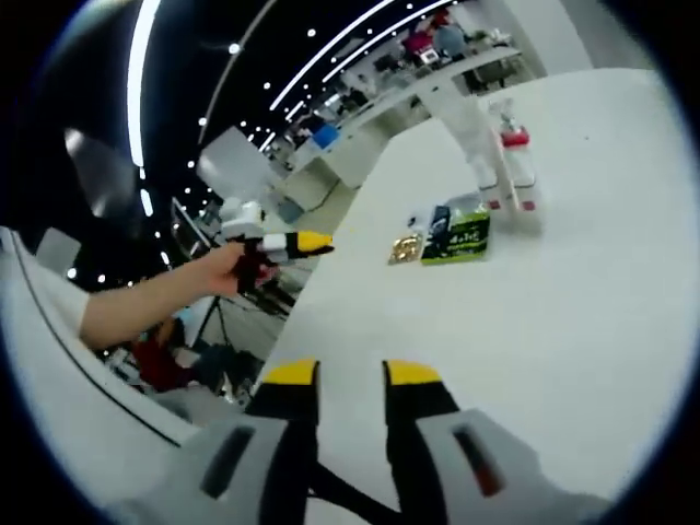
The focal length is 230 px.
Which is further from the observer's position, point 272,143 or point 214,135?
point 272,143

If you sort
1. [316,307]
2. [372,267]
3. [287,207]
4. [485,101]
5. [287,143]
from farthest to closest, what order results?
[287,143] → [287,207] → [485,101] → [316,307] → [372,267]

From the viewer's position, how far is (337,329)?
1.298 feet

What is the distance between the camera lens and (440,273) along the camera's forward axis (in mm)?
320

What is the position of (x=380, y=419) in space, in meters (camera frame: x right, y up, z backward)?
(0.035, -0.195, -0.229)

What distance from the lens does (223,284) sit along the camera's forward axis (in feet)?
1.03

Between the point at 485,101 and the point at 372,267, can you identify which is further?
the point at 485,101

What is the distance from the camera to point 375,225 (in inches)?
21.37

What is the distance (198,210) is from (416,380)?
5.49 meters

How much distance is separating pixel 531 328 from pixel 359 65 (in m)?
6.19

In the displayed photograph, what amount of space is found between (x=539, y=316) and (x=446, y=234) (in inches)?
8.23

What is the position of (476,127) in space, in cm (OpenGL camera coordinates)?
(15.1, 16.1, -21.4)

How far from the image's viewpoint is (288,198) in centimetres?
413.2

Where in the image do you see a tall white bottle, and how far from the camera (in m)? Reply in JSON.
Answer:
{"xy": [518, 162], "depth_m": 0.186}

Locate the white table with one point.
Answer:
(591, 328)

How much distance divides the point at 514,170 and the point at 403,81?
3365 millimetres

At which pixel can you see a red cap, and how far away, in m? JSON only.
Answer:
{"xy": [515, 139], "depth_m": 0.182}

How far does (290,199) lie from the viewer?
412.3cm

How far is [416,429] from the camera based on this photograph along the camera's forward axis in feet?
0.19

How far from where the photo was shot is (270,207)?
4.31m
